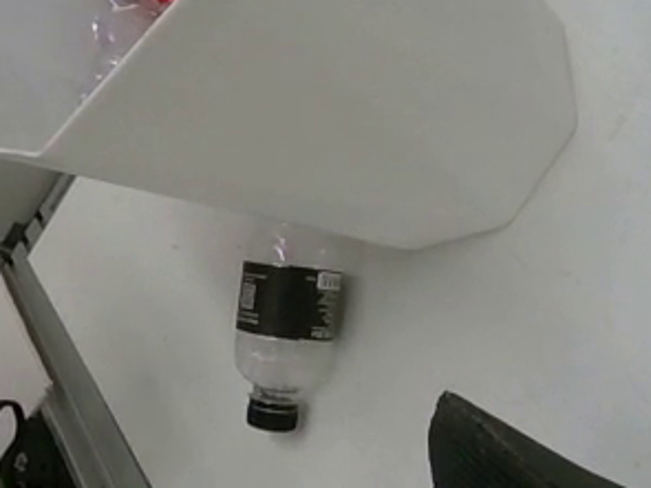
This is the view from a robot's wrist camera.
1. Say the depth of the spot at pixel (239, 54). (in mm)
282 mm
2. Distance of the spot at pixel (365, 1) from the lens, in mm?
314 mm
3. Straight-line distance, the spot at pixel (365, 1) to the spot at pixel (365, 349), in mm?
268 mm
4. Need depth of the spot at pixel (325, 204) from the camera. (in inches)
15.6 in
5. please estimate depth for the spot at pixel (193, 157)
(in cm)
31.8 cm
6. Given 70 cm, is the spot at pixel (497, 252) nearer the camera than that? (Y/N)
Y
